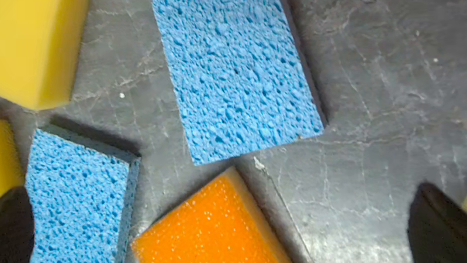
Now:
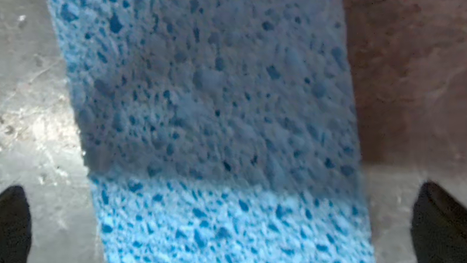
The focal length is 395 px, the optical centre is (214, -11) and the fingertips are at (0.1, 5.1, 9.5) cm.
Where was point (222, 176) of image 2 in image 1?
[234, 77]
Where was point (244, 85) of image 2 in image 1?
[237, 28]
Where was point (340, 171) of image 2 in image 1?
[289, 64]
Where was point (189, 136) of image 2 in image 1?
[216, 59]
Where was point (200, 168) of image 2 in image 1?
[223, 75]
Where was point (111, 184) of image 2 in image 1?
[184, 90]
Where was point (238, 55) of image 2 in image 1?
[233, 15]
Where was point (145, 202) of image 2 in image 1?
[200, 98]
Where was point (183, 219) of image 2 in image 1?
[219, 105]
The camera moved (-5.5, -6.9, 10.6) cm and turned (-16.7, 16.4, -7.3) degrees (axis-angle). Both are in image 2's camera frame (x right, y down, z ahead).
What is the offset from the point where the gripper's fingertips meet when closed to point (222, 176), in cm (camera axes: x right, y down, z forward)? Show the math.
Match in image 1: (234, 77)
Lens distortion: small
With the camera's turn undone = (234, 77) rotated by (16.7, -16.4, 7.3) degrees = (115, -45)
Disparity in y = -45 − 176 = -221 px
Pixels from centre = -45 − (-11) = -34 px
Depth = (focal length × move down − pixels from centre × move ahead) / disparity = (395 × (-6.9) − (-34) × 10.6) / (-221) = (-2725.5 − (-360.4)) / (-221) = -2365.1 / (-221) = 10.7 cm
Right of the camera ≈ 0.2 cm
Down from the camera ≈ 4.7 cm
Offset = (right, down, depth) − fingertips = (0.2, 4.7, 10.7) − (0.1, 5.1, 9.5) = (0.1, -0.4, 1.2) cm
If I closed now, would that point be between the fingertips? maybe
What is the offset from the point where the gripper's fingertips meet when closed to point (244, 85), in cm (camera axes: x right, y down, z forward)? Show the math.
Match in image 1: (237, 28)
Lens distortion: small
With the camera's turn undone = (237, 28) rotated by (16.7, -16.4, 7.3) degrees = (124, -94)
Disparity in y = -94 − 85 = -179 px
Pixels from centre = -94 − (-11) = -83 px
Depth = (focal length × move down − pixels from centre × move ahead) / disparity = (395 × (-6.9) − (-83) × 10.6) / (-179) = (-2725.5 − (-879.8)) / (-179) = -1845.7 / (-179) = 10.3 cm
Right of the camera ≈ 0.8 cm
Down from the camera ≈ 2.3 cm
Offset = (right, down, depth) − fingertips = (0.8, 2.3, 10.3) − (0.1, 5.1, 9.5) = (0.7, -2.8, 0.8) cm
If I closed now, would that point be between the fingertips? no
